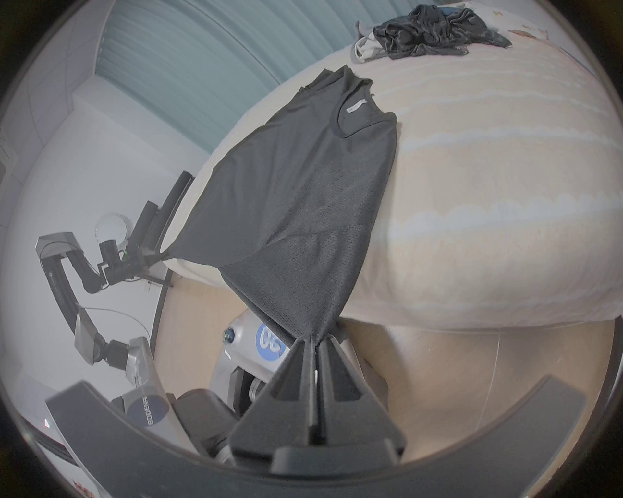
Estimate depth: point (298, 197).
In this image, the depth of point (298, 197) is roughly 19.1 centimeters.
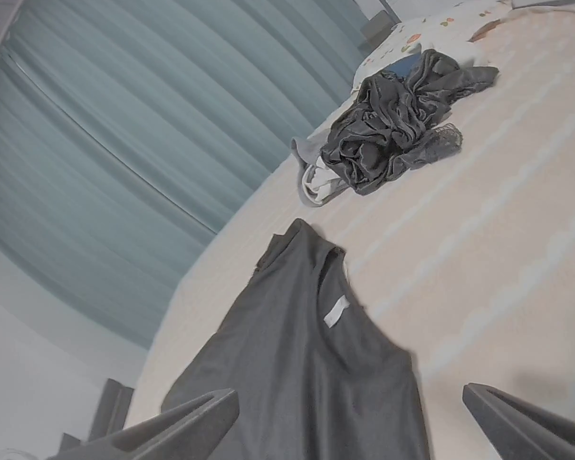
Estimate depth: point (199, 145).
In this image, the depth of point (199, 145) is roughly 158.4 centimeters.
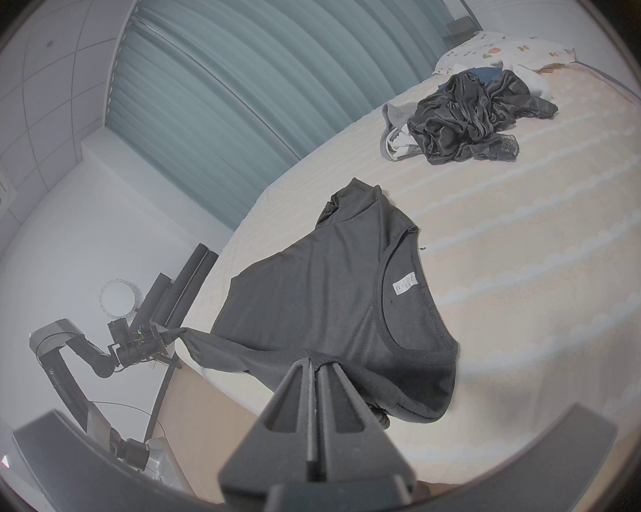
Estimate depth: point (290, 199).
In this image, the depth of point (290, 199) is roughly 84.3 centimeters.
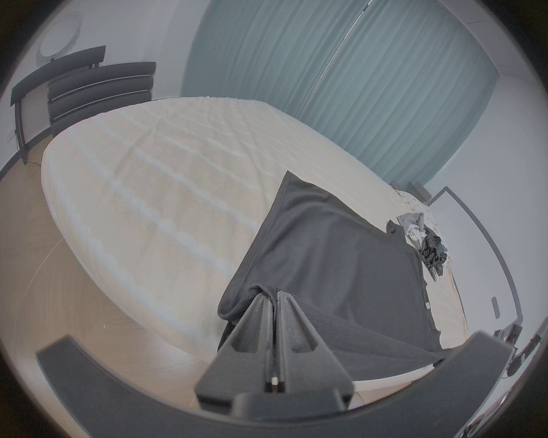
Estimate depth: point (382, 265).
In this image, the depth of point (382, 265) is roughly 27.5 centimeters.
